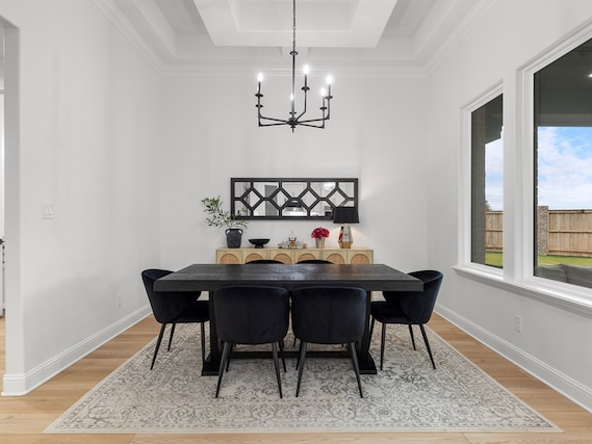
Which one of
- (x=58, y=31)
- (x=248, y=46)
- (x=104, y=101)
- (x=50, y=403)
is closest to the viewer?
(x=50, y=403)

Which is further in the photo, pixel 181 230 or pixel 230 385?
pixel 181 230

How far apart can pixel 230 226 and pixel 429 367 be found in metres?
3.07

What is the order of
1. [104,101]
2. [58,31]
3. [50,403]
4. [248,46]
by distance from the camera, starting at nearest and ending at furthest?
1. [50,403]
2. [58,31]
3. [104,101]
4. [248,46]

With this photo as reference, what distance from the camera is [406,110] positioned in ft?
16.2

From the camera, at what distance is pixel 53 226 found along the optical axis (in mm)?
2686

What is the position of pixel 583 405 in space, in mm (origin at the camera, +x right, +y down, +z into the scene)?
(1805, 1150, 2191)

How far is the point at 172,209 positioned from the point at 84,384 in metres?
2.73

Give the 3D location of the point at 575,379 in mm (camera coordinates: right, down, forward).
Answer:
(1823, 1023, 2271)

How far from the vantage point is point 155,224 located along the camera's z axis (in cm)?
471

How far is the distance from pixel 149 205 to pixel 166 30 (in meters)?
2.18

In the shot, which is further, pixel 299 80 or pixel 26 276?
pixel 299 80

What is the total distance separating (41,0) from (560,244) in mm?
4186

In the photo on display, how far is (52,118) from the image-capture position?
8.81 feet

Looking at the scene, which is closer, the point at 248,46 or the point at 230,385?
the point at 230,385

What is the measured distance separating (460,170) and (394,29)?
2.07 meters

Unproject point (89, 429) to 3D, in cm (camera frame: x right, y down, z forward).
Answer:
(-116, 117, 199)

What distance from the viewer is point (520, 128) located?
2913 mm

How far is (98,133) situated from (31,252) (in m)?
1.36

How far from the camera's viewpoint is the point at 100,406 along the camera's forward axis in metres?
2.23

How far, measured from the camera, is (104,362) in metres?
2.92

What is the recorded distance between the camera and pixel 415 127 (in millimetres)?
4944

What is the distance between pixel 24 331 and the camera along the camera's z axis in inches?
93.8
